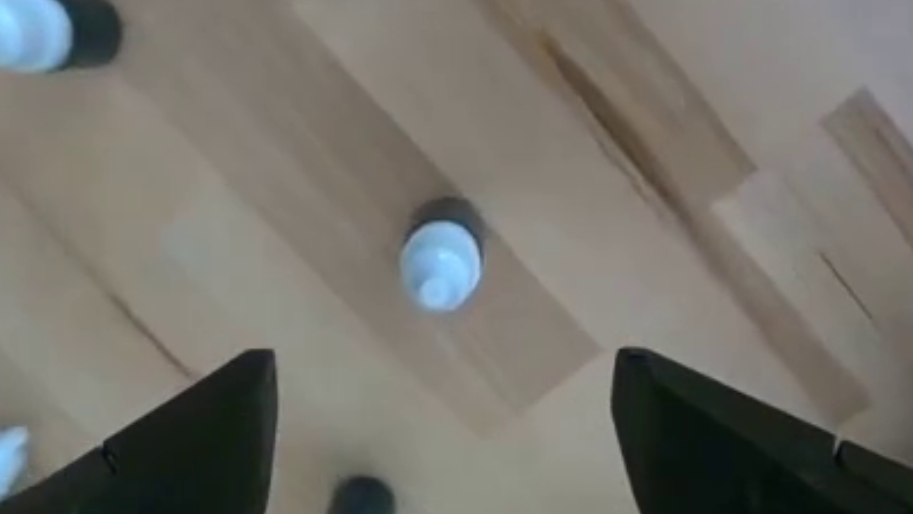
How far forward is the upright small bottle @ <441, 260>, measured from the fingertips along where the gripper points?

2.0 inches

